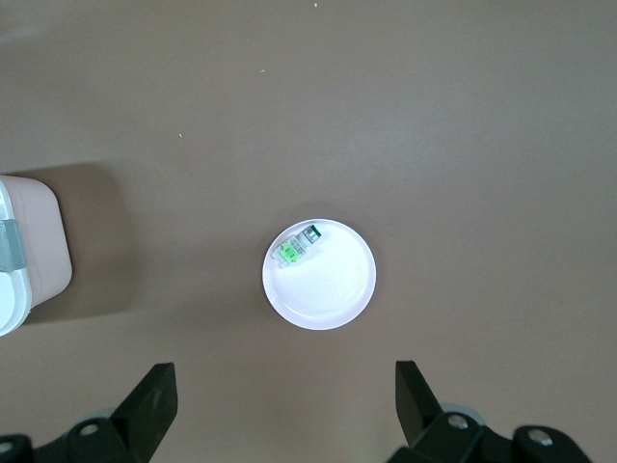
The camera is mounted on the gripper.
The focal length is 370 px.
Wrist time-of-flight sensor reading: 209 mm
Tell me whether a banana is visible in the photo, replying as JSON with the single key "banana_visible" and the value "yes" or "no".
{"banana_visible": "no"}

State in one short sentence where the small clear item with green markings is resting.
It is on the round white plate.

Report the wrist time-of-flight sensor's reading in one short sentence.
The wrist time-of-flight sensor reads 209 mm.

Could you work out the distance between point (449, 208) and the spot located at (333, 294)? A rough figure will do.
around 9 inches

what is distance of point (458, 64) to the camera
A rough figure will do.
around 23 inches

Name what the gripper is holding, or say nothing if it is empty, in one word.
Nothing

